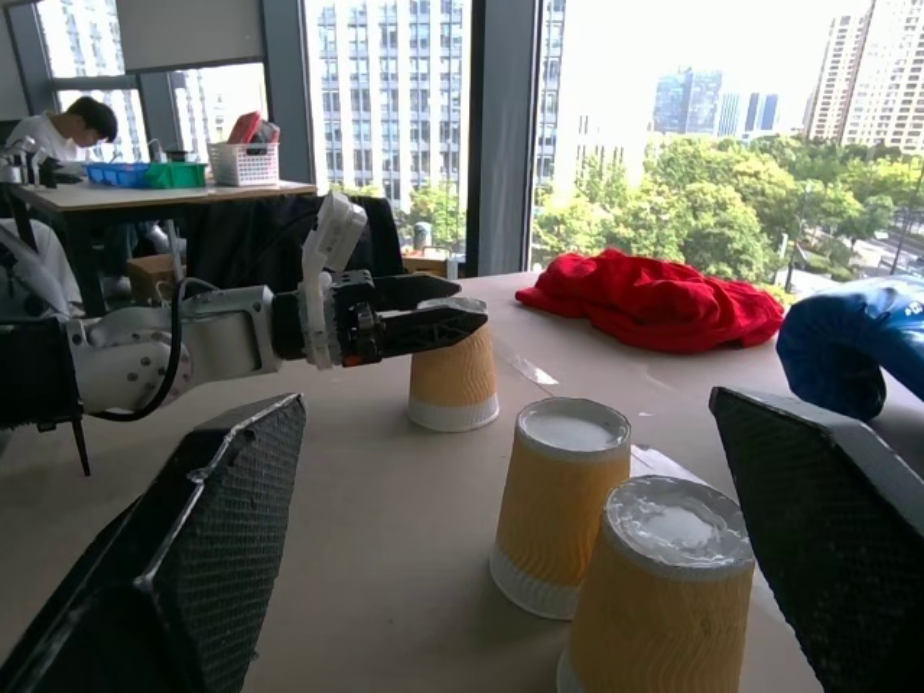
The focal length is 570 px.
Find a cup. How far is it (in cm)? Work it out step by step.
Pixel: (569, 458)
Opposite edges: (540, 616), (581, 400)
Apparent size = sqrt((581 - 540)**2 + (616 - 400)**2) = 220 px
Actual size ~ 10.2 cm
Depth = focal length * actual size / apparent size = 570 * 10.2 / 220 = 26.4 cm
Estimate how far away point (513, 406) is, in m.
0.460
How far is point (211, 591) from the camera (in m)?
0.066
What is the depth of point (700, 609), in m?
0.185
